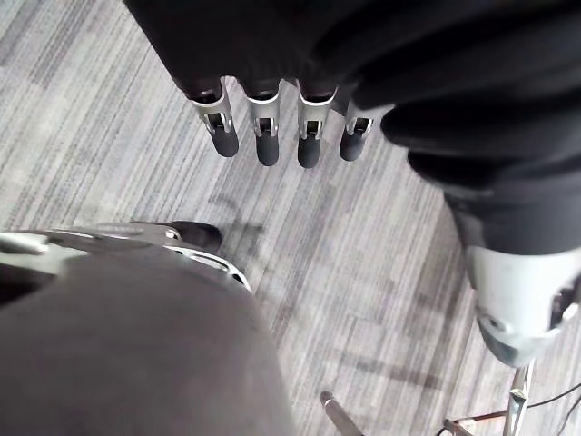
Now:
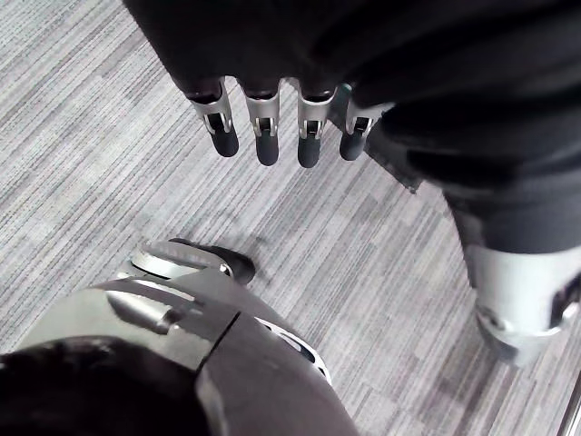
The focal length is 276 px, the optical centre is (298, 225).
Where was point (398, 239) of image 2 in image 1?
[356, 175]
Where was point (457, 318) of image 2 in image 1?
[424, 237]
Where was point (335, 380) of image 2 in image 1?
[321, 317]
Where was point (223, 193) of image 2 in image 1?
[167, 164]
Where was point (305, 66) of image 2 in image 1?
on the gripper
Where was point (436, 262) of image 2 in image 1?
[395, 190]
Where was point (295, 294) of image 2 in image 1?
[266, 249]
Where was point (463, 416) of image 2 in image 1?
[444, 323]
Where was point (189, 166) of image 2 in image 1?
[123, 144]
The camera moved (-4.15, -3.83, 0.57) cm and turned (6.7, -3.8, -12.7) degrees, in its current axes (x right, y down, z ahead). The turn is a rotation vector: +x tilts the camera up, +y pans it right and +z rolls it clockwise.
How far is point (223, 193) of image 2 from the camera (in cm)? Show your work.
Same point in image 1: (167, 164)
Lens distortion: small
With the camera's turn undone = (167, 164) rotated by (-6.7, 3.8, 12.7) degrees = (204, 174)
Shift in x = 204 − 223 = -19 px
Pixels from centre = 204 − 298 = -94 px
Depth = (focal length × move right − pixels from centre × move ahead) / shift = (276 × (-4.15) − (-94) × 0.57) / (-19) = (-1145.4 − (-53.58)) / (-19) = -1091.82 / (-19) = 57.5 cm
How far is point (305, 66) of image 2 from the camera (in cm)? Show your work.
Same point in image 1: it moves with the camera, so can't triangulate
Estimated depth ≈ 7.5 cm
